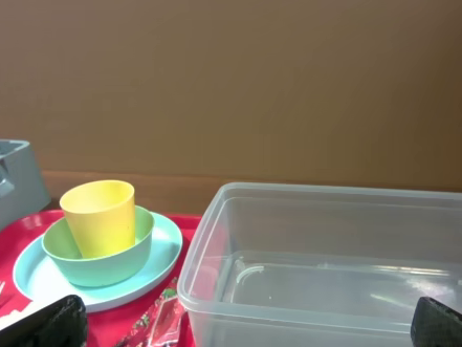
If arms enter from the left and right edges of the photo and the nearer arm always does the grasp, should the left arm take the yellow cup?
yes
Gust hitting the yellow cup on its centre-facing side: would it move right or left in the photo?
left
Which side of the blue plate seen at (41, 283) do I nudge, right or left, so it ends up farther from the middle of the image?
right
